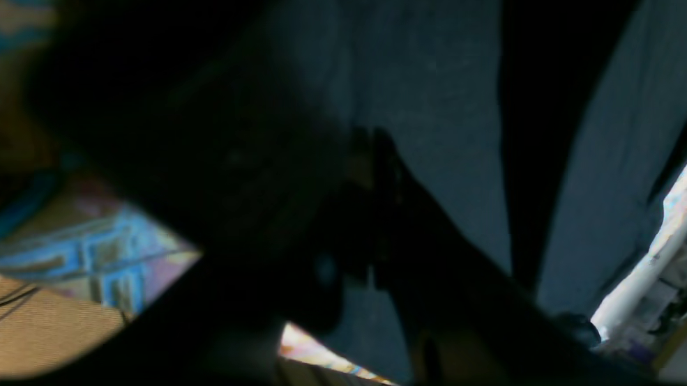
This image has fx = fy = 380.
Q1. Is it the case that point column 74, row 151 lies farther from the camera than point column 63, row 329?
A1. no

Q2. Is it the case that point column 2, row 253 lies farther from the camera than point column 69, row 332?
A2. no

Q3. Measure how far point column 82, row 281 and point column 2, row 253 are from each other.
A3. 1.8 centimetres

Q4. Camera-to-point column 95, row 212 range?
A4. 8.6 centimetres

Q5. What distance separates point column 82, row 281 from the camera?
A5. 9.4 centimetres

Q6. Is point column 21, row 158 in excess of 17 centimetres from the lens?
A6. no

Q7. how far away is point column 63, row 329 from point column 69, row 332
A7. 1.9 centimetres

